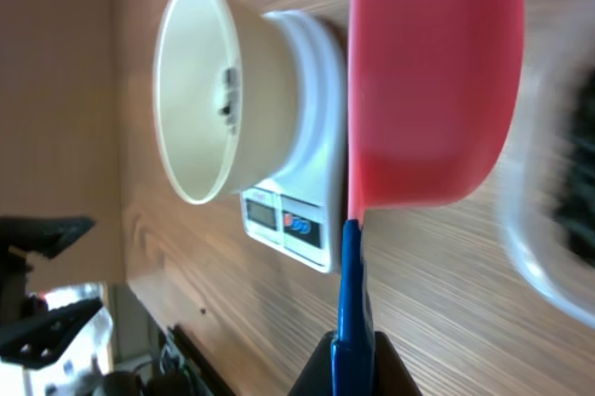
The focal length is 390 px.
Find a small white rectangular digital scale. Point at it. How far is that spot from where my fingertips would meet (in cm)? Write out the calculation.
Where the fingertips would meet: pixel (356, 350), depth ≈ 9.5 cm
Small white rectangular digital scale: pixel (295, 202), depth ≈ 35.4 cm
Ahead = object depth - fingertip depth = 35.4 - 9.5 = 25.9 cm
Right of the fingertips ≈ -5.6 cm
Down from the fingertips ≈ -3.8 cm
Straight-line distance = √(ahead² + right² + down²) = √(25.9² + (-5.6)² + (-3.8)²) = 26.8 cm
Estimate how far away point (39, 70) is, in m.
0.825
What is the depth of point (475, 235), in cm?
24.8
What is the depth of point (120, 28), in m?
0.831
